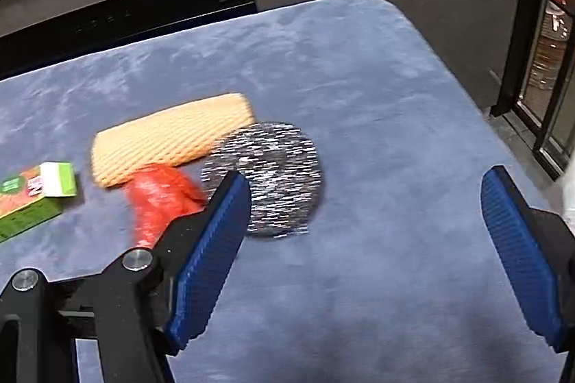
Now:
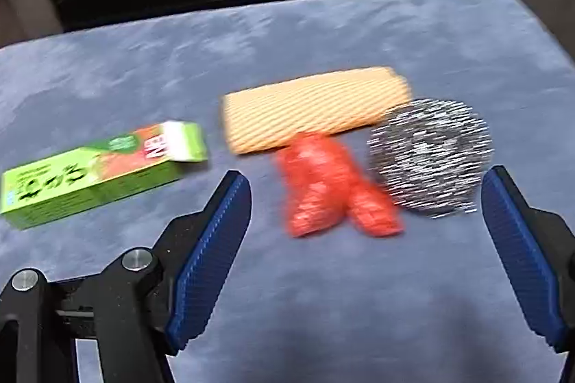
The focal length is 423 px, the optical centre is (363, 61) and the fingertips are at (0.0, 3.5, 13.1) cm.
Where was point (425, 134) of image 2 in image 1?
[248, 160]
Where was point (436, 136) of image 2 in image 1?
[257, 160]
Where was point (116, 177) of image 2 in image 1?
[6, 215]
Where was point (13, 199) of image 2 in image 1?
out of view
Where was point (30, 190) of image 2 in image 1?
out of view
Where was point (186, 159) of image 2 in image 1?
[60, 195]
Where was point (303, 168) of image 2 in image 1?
[141, 198]
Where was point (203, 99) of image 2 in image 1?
[83, 138]
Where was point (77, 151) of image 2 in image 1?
out of view
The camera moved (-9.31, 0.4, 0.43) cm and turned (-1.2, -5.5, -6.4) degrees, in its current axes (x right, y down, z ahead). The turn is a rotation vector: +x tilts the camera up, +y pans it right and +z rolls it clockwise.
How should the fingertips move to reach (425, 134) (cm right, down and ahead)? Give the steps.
Same point in image 1: (248, 160)
Lens distortion: small
Corrected for the turn = (248, 160) rotated by (1.2, 5.5, 6.4) degrees = (281, 138)
Shift in x = 281 - 425 = -144 px
Pixels from centre = 281 - 363 = -82 px
Depth = (focal length · move right - pixels from centre · move ahead) / shift = (423 · (-9.31) - (-82) · 0.43) / (-144) = (-3938.13 - (-35.26)) / (-144) = -3902.87 / (-144) = 27.1 cm
Right of the camera = (x - centre x) · depth / focal length = (425 - 363) · 27.1 / 423 = 4.0 cm
Down from the camera = (y - centre y) · depth / focal length = (134 - 61) · 27.1 / 423 = 4.7 cm
Offset = (right, down, depth) - fingertips = (4.0, 4.7, 27.1) - (0.0, 3.5, 13.1) = (4.0, 1.2, 14.0) cm
Between the fingers? no
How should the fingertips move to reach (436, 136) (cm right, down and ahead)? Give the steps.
Same point in image 1: (257, 160)
Lens distortion: small
Corrected for the turn = (257, 160) rotated by (1.2, 5.5, 6.4) degrees = (290, 139)
Shift in x = 290 - 436 = -146 px
Pixels from centre = 290 - 363 = -73 px
Depth = (focal length · move right - pixels from centre · move ahead) / shift = (423 · (-9.31) - (-73) · 0.43) / (-146) = (-3938.13 - (-31.39)) / (-146) = -3906.74 / (-146) = 26.8 cm
Right of the camera = (x - centre x) · depth / focal length = (436 - 363) · 26.8 / 423 = 4.6 cm
Down from the camera = (y - centre y) · depth / focal length = (136 - 61) · 26.8 / 423 = 4.8 cm
Offset = (right, down, depth) - fingertips = (4.6, 4.8, 26.8) - (0.0, 3.5, 13.1) = (4.6, 1.3, 13.7) cm
Between the fingers? no
